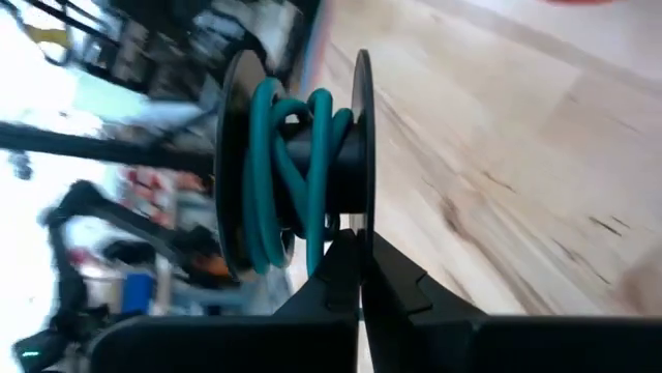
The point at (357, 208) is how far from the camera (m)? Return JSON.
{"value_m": 0.102}
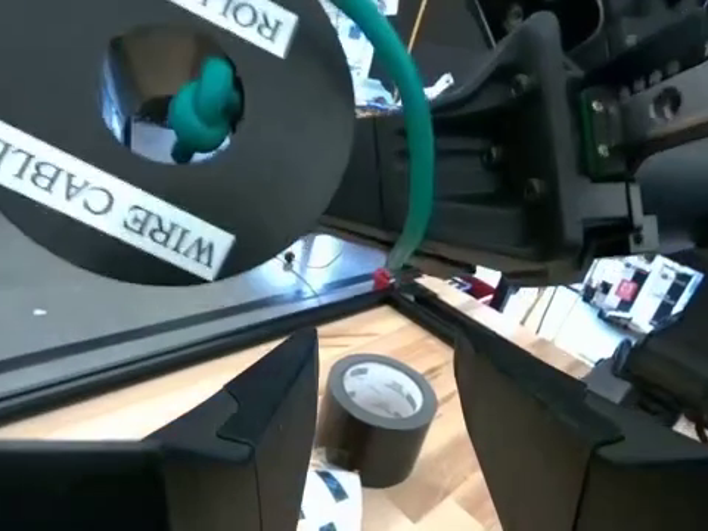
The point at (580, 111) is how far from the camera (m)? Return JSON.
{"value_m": 0.116}
